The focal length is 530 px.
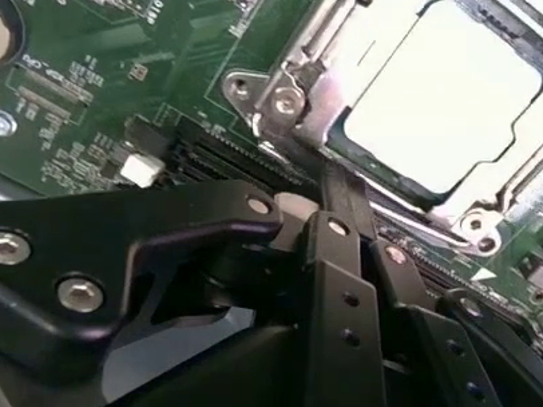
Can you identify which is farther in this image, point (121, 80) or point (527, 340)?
point (527, 340)

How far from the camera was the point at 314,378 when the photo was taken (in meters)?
0.071

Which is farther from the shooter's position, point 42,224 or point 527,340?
point 527,340

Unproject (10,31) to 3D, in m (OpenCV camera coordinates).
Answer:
(-0.068, -0.045, 0.141)

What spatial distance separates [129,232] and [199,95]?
7.6 centimetres

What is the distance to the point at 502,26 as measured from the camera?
0.458 feet

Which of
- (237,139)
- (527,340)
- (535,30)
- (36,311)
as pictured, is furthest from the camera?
(527,340)

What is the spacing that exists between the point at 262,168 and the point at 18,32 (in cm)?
7.6

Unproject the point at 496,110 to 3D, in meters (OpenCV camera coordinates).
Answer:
(0.063, -0.026, 0.145)

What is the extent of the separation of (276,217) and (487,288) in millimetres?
108

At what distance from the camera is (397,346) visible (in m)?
0.098

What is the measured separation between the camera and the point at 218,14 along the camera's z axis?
0.469 ft

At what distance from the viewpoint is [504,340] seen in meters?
0.108

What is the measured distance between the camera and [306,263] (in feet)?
0.333

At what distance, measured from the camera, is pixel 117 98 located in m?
0.154

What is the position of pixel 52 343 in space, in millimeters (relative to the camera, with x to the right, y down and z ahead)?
(-27, 17, 66)

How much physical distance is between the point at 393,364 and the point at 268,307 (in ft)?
0.097

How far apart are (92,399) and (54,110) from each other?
0.357 feet

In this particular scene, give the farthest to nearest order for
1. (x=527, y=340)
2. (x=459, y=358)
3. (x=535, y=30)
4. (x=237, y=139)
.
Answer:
(x=527, y=340)
(x=237, y=139)
(x=535, y=30)
(x=459, y=358)

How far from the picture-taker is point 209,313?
0.354 feet

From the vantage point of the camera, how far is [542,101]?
144mm

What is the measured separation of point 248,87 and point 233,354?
9.2 cm

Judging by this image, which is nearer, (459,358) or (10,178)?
(459,358)
